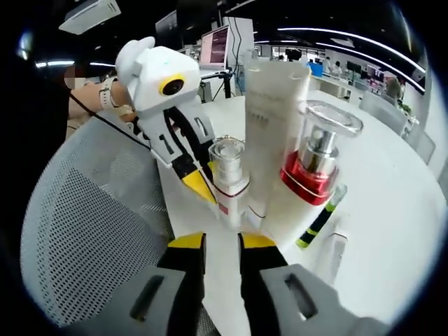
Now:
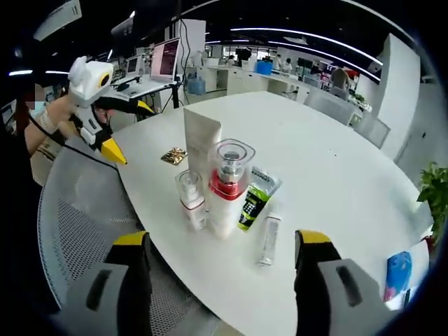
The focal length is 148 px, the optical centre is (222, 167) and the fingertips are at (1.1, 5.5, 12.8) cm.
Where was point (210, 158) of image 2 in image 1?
[287, 129]
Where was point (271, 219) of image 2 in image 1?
[338, 237]
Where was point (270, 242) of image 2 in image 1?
[334, 268]
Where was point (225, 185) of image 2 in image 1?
[309, 175]
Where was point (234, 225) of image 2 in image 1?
[296, 238]
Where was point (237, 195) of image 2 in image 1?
[327, 196]
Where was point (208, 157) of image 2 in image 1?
[285, 127]
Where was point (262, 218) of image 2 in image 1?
[324, 233]
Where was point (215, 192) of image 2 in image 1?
[287, 185]
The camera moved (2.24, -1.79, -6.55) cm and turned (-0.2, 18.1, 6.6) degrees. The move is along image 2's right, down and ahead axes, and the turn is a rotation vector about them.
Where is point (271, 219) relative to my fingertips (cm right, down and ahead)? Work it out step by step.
Match in image 1: (338, 237)
Lens distortion: too large to triangulate
Depth ≈ 22.8 cm
Right of the camera ≈ 8.3 cm
Down from the camera ≈ 8.7 cm
Offset = (right, down, depth) - fingertips = (8.3, 8.7, 22.8) - (1.1, 5.5, 12.8) = (7.2, 3.2, 10.0) cm
If I closed now, would that point be between the fingertips? no
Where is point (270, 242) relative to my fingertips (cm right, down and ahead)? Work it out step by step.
Match in image 1: (334, 268)
Lens distortion: too large to triangulate
Depth ≈ 19.6 cm
Right of the camera ≈ 7.2 cm
Down from the camera ≈ 11.4 cm
Offset = (right, down, depth) - fingertips = (7.2, 11.4, 19.6) - (1.1, 5.5, 12.8) = (6.1, 5.9, 6.8) cm
If I closed now, would that point be between the fingertips? no
